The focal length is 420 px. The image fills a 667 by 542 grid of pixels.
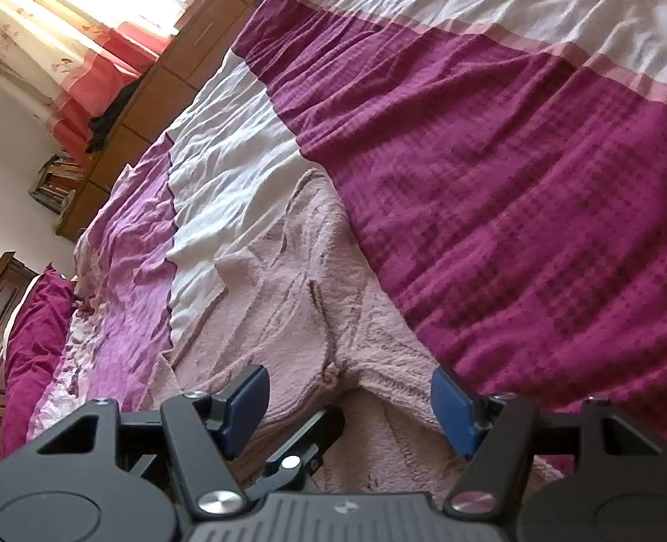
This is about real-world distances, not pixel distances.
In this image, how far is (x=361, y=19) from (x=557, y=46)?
1.243 feet

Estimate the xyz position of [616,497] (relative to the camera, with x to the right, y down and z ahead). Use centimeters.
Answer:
(4.3, 3.5, 4.8)

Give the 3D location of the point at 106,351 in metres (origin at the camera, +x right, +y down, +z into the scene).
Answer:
(-0.469, 0.165, 0.784)

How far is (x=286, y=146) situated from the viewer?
0.48 metres

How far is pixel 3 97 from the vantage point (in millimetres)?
1978

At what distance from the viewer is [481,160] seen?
0.757 feet

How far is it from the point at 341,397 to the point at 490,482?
16.9 cm

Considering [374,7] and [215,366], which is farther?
[374,7]

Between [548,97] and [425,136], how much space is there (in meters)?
0.10

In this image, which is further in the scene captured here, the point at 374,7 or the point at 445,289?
the point at 374,7

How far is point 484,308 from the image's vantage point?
0.19m

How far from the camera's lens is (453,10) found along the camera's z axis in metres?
0.34

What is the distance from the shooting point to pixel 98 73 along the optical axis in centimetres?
199.8

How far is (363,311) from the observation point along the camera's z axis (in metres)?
0.23

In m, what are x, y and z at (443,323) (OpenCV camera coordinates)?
(0.054, 0.026, 0.207)

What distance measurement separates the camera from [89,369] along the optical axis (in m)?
0.86

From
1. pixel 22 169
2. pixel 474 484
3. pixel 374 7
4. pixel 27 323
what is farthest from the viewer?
pixel 22 169

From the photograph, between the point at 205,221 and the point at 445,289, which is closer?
the point at 445,289

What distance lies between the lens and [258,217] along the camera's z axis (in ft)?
1.48

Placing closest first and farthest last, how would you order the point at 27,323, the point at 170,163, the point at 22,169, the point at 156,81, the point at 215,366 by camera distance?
the point at 215,366 < the point at 170,163 < the point at 27,323 < the point at 156,81 < the point at 22,169

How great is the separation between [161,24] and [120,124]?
688 mm

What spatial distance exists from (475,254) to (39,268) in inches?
93.88

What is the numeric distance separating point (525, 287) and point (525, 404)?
3.95 inches
